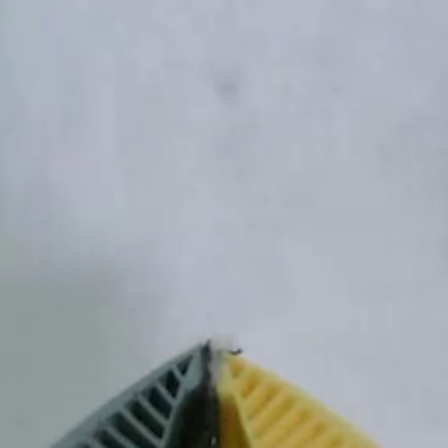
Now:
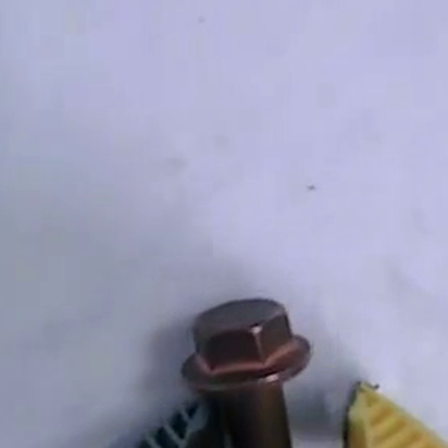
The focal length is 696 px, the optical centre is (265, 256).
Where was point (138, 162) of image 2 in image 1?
out of view
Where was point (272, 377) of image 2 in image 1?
out of view
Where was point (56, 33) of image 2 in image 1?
out of view
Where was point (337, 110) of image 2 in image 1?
out of view
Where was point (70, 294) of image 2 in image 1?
out of view
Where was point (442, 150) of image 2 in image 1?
out of view
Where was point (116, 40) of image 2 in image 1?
out of view
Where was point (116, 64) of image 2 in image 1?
out of view
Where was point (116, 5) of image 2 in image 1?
out of view
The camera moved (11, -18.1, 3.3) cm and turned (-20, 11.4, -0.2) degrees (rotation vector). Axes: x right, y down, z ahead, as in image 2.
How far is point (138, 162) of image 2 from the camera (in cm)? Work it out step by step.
Match in image 1: out of view, so can't triangulate
Depth ~ 11.4 cm
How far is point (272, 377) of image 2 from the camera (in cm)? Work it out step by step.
Match in image 1: out of view, so can't triangulate
Depth ~ 10.7 cm
